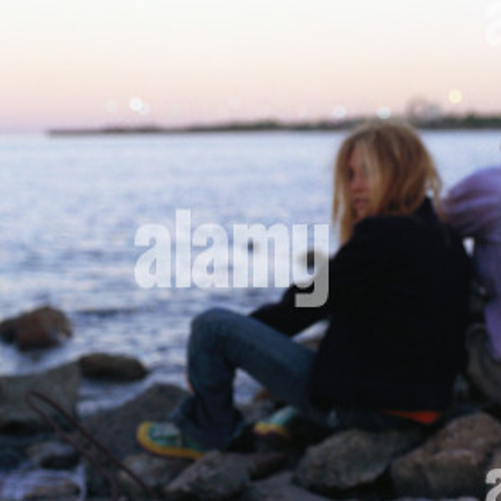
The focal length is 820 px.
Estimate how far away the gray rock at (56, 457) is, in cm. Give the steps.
Endpoints: (27, 455), (80, 455)
Physical span ≈ 26.9 cm
Apparent span = 80 − 27 = 53 px
Distance = focal length × physical span ÷ apparent span = 820 × 26.9 ÷ 53 = 416.2 cm
